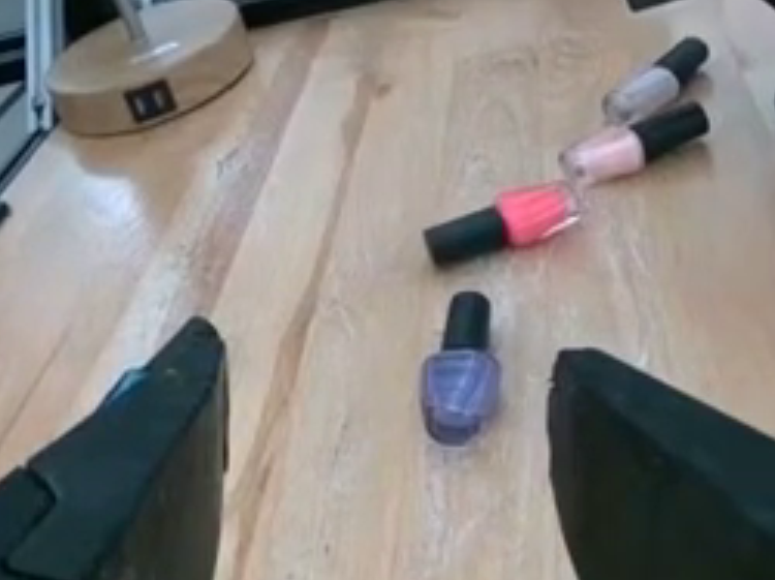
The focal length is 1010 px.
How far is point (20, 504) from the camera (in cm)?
6.8
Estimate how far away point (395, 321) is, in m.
0.386
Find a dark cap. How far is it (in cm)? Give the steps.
Pixel: (469, 237)
Endpoints: (428, 250), (505, 224)
Size in pixels = sqrt((505 - 428)^2 + (250 - 224)^2) = 81 px
Physical size: about 3.2 cm
Depth = focal length * physical size / size in pixels = 1010 * 3.2 / 81 = 39.9 cm
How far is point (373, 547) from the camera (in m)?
0.295
